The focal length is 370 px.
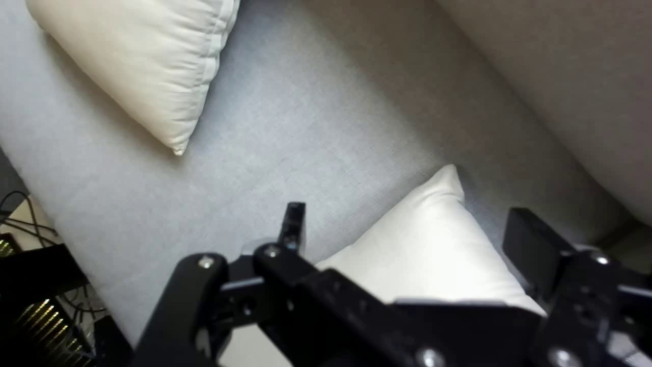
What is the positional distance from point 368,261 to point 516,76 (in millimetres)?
244

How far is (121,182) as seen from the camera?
52.2cm

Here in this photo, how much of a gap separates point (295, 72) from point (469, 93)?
0.208m

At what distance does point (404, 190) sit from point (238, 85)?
0.818 feet

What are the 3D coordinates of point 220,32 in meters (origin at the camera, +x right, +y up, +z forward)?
(-0.117, 0.162, 0.402)

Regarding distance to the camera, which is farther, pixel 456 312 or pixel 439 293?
pixel 439 293

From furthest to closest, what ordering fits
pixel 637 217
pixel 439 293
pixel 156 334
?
pixel 637 217 > pixel 439 293 > pixel 156 334

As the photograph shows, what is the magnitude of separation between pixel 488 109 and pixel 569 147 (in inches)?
3.62

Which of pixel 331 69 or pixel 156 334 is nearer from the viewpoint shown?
pixel 156 334

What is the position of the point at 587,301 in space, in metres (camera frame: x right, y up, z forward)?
(0.061, -0.028, 0.089)

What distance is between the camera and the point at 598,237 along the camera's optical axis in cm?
41.2

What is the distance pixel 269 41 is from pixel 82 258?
40.5 cm

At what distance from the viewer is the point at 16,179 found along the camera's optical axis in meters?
1.126

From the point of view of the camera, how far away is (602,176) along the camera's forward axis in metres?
0.388

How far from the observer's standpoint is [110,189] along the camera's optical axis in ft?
1.724

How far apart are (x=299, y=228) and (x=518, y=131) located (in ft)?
1.209

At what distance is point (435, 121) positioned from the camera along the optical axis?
43.5cm

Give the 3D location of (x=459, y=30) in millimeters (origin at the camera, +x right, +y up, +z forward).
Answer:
(147, 172, 423)

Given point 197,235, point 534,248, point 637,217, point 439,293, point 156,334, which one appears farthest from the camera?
point 197,235

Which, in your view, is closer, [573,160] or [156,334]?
[156,334]

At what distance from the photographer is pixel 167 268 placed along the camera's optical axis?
50.8 cm

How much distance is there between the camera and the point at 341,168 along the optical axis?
0.461 meters

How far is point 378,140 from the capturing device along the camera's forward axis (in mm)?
450
